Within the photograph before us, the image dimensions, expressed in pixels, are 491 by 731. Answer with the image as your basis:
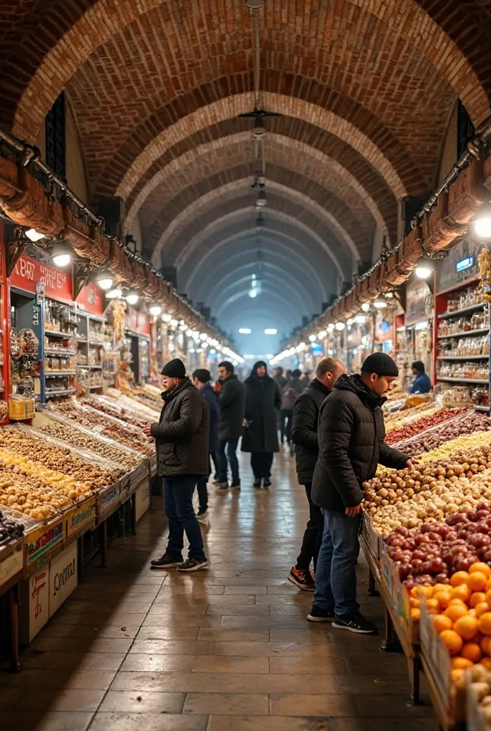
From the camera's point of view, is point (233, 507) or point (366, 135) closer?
point (233, 507)

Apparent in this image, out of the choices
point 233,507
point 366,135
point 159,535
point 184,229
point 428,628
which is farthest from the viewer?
point 184,229

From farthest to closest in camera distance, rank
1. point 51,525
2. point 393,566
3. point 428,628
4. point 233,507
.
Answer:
point 233,507 → point 51,525 → point 393,566 → point 428,628

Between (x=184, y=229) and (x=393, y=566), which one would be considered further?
(x=184, y=229)

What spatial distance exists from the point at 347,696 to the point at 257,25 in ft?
26.7

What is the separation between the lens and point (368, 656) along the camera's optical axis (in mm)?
4156

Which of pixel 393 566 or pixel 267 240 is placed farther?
pixel 267 240

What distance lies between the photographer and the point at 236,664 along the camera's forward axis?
13.2ft

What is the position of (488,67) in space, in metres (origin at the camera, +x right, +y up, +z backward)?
(2.52, 3.09, -7.26)

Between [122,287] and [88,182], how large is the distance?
1767 millimetres

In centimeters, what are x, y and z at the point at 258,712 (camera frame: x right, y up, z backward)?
(6, -172, -343)

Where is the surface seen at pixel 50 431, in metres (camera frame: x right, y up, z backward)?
(-2.14, -0.72, -7.65)

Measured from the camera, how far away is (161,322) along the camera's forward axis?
18534 millimetres

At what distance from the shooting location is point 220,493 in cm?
970

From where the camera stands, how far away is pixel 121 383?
1330cm

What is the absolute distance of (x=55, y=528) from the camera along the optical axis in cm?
466

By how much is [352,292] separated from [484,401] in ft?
20.3

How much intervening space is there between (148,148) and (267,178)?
6449 mm

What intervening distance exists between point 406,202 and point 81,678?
9188 millimetres

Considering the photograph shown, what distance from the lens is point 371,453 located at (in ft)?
15.1

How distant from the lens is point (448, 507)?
4176 mm

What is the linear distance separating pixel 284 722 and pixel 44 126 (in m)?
7.89

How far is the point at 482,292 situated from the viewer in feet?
26.4
